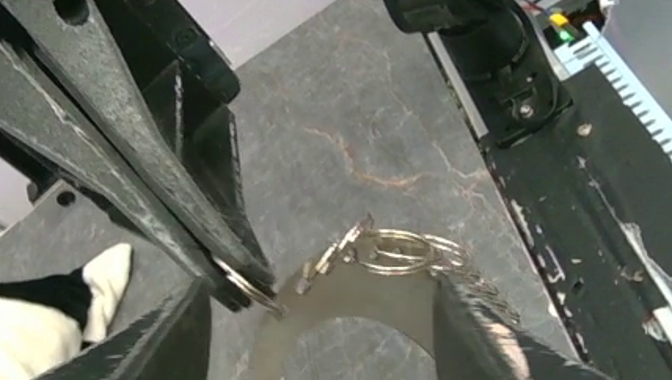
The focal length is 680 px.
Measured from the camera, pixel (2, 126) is 6 in away.
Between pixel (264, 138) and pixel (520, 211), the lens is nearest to pixel (520, 211).
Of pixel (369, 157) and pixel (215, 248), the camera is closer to pixel (215, 248).
